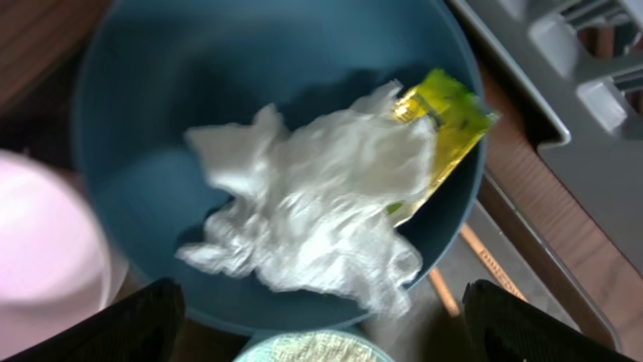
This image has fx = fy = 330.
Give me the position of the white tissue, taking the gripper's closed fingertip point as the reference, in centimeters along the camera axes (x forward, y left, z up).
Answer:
[7.0, 1.0, 0.9]
